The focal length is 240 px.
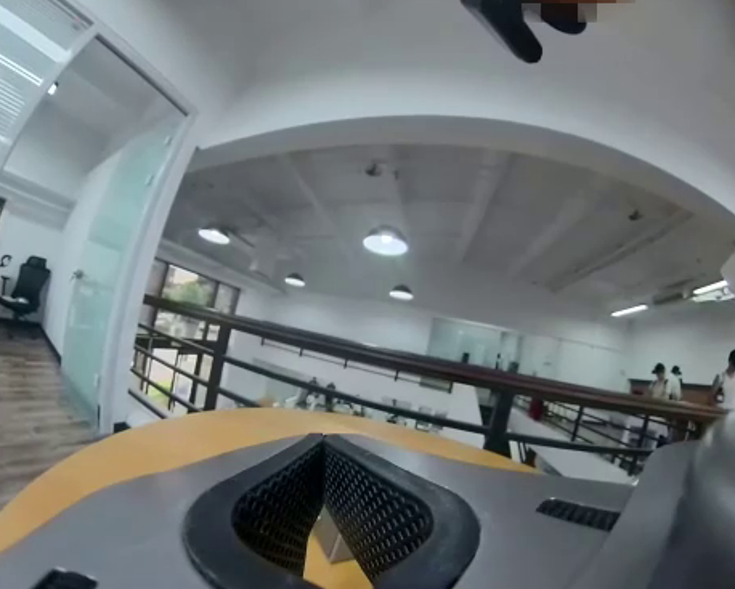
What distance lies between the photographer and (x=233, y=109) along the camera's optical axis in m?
1.479

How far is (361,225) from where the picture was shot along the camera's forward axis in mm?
4812

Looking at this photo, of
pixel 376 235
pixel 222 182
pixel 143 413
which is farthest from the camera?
pixel 222 182

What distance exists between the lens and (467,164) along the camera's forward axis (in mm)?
3037

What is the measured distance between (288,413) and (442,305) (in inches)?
231.60

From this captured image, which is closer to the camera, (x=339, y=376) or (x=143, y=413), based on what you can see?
(x=143, y=413)

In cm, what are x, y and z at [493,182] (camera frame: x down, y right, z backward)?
(-156.5, 178.6, -322.2)

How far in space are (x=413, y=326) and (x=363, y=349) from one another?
5428 millimetres

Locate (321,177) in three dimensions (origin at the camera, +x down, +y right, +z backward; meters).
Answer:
(-1.824, -0.651, -3.569)

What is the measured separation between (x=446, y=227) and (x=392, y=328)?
9.322 feet

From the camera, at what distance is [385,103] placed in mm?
1166

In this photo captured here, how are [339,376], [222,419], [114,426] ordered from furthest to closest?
[339,376], [114,426], [222,419]

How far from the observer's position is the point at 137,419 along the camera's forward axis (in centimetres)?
104.7

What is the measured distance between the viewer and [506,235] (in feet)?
14.629

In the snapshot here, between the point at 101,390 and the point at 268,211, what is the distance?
4326 mm

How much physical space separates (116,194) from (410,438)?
2.205m

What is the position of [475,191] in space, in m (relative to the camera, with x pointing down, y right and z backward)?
(-1.512, 1.621, -3.478)

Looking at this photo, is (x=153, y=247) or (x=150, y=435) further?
(x=153, y=247)

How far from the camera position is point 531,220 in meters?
3.847

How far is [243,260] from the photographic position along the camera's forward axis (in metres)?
5.121

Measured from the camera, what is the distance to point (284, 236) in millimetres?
5358

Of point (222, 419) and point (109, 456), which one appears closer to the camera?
point (109, 456)

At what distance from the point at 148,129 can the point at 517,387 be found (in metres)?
2.596
